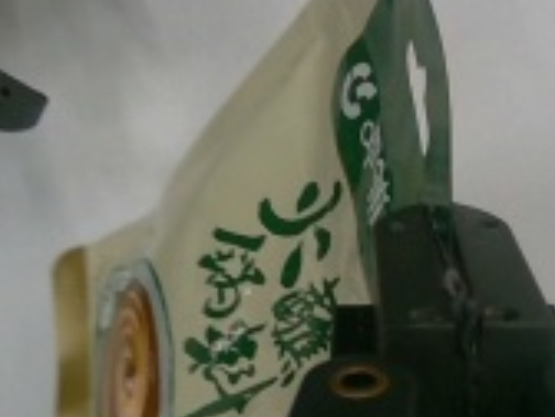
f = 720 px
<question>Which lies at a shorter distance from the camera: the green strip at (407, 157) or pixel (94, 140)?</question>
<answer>The green strip at (407, 157) is nearer.</answer>
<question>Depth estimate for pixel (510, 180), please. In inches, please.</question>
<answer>Around 9.5in.</answer>
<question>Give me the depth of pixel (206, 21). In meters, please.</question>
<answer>Pixel (206, 21) sits about 0.297m away.</answer>
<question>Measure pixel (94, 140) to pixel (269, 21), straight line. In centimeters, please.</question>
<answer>About 8.2cm.</answer>
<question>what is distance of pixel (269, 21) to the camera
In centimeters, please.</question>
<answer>The depth is 29.2cm.</answer>
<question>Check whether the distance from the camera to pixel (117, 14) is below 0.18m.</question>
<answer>nope</answer>
